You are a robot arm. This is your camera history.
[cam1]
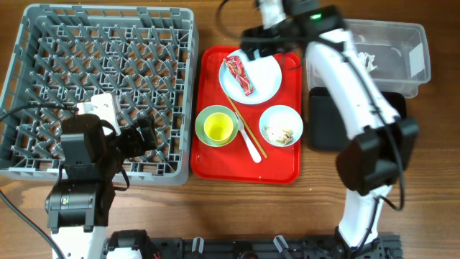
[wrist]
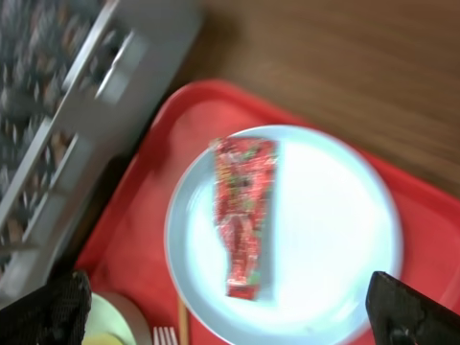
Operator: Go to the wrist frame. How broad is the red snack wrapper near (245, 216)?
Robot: ~4.1 centimeters
